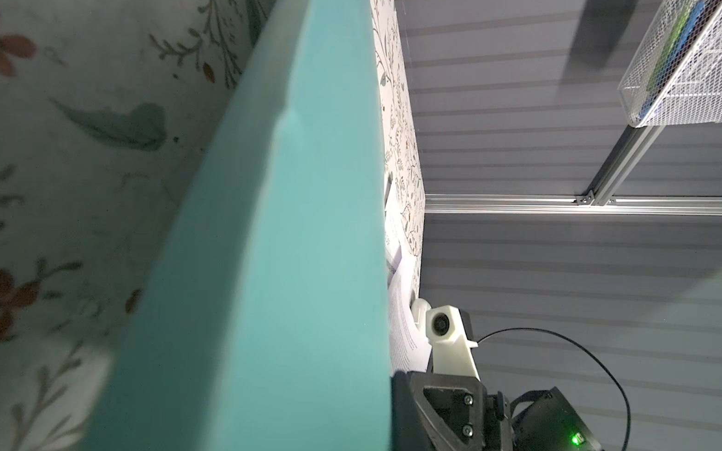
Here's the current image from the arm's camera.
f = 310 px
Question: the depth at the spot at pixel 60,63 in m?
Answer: The spot at pixel 60,63 sits about 0.077 meters away.

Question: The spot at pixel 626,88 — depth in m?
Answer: Close to 0.438 meters.

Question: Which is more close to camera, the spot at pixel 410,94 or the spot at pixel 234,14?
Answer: Going with the spot at pixel 234,14.

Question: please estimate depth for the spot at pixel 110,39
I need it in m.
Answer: About 0.087 meters from the camera.

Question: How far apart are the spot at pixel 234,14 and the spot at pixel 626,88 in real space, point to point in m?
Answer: roughly 0.568 meters

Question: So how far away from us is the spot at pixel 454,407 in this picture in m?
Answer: Its depth is about 0.251 meters.

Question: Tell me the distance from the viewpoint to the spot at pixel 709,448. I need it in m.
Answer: Roughly 0.540 meters.

